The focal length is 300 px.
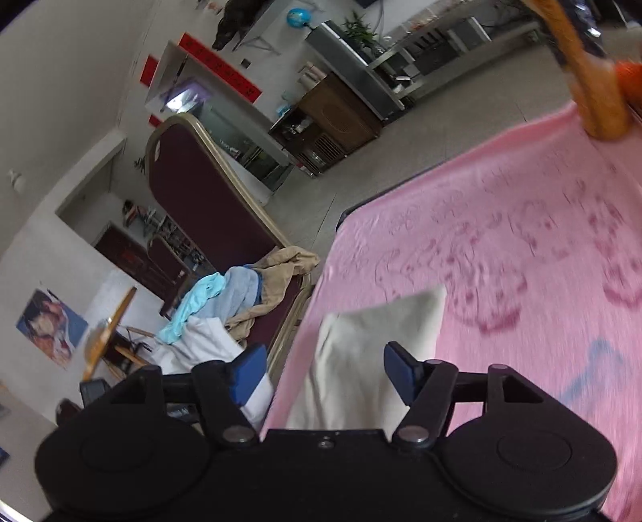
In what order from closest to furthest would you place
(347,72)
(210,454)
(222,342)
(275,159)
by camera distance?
1. (210,454)
2. (222,342)
3. (347,72)
4. (275,159)

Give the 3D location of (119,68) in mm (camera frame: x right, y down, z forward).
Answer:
(-2297, -2321, 2078)

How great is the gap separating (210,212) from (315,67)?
186.2cm

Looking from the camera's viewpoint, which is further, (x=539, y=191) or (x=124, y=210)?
(x=124, y=210)

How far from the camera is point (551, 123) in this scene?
31.6 cm

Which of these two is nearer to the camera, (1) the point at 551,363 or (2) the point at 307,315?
(1) the point at 551,363

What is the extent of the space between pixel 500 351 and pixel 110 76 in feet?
12.71

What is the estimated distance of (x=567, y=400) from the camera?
0.16 metres

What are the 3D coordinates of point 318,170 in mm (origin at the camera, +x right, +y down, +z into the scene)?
(-73, -955, 2561)

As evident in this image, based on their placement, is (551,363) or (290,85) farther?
(290,85)

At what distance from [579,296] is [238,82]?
3.00m

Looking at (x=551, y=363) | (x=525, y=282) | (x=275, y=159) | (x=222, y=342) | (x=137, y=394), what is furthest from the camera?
(x=275, y=159)

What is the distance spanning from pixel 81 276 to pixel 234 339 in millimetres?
3388

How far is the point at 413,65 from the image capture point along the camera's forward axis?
5.559 ft

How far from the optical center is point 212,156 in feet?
1.88

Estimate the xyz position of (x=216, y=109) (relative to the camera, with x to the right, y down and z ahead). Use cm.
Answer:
(-130.1, -198.4, 297.3)

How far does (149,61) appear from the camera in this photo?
2177 millimetres

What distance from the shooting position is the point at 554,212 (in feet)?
0.89

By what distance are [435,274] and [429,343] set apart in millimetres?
107

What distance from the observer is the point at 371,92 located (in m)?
1.92

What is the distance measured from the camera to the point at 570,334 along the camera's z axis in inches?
7.57

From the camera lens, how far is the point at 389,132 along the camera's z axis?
6.553ft

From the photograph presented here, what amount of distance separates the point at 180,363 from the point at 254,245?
1.120ft
